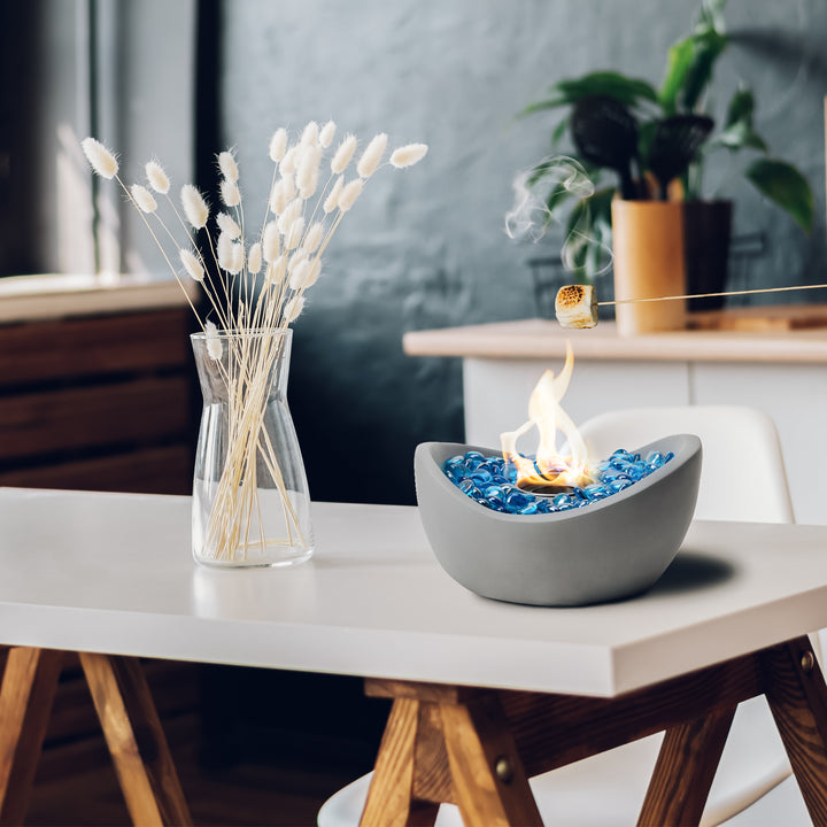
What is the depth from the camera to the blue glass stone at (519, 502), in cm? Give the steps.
Opposite edges: (506, 501), (535, 501)
Physical span across the line of sight ≈ 2.8 cm
Span in pixels = 535 - 506 = 29 px
Focal length ≈ 2990 px
Distance = focal length · physical span / span in pixels = 2990 · 2.8 / 29 = 288.7 cm
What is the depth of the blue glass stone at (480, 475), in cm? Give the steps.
Opposite edges: (468, 476), (493, 476)
Physical span across the line of sight ≈ 2.4 cm
Span in pixels = 493 - 468 = 25 px
Distance = focal length · physical span / span in pixels = 2990 · 2.4 / 25 = 287.0 cm
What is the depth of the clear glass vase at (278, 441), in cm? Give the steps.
Opposite edges: (253, 332), (251, 567)
Physical span across the line of sight ≈ 24.1 cm
Span in pixels = √((253 - 251)² + (567 - 332)²) = 235 px
Distance = focal length · physical span / span in pixels = 2990 · 24.1 / 235 = 306.6 cm
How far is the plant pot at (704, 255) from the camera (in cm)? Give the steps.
Opposite edges: (707, 200), (710, 310)
Physical span across the line of sight ≈ 17.3 cm
Span in pixels = √((710 - 707)² + (310 - 200)²) = 110 px
Distance = focal length · physical span / span in pixels = 2990 · 17.3 / 110 = 470.2 cm
